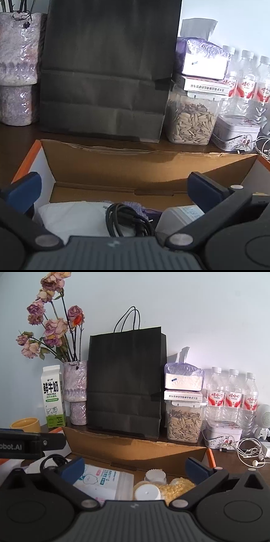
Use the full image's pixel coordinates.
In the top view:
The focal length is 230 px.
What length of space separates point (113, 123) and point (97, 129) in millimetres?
36

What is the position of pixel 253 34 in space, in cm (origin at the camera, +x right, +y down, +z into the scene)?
(33.0, -26.2, 51.8)

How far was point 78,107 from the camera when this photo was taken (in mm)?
444

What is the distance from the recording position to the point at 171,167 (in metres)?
0.309

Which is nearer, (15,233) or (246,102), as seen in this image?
(15,233)

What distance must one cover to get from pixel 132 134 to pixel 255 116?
1.165 ft

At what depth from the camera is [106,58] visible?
1.365 feet

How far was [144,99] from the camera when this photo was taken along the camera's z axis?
0.449 meters

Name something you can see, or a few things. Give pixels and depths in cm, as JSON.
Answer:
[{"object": "cardboard box", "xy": [147, 167], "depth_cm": 30.3}]

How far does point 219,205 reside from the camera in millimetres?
83

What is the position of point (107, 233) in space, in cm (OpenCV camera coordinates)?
(-2.1, 7.8, 16.8)

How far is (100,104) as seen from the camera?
1.466 ft

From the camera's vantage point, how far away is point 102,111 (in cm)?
45.2

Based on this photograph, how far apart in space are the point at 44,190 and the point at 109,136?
23.1 centimetres

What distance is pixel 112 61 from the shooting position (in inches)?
16.48

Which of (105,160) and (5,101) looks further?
(5,101)

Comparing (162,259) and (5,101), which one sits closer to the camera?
(162,259)

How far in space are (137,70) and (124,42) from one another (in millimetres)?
60
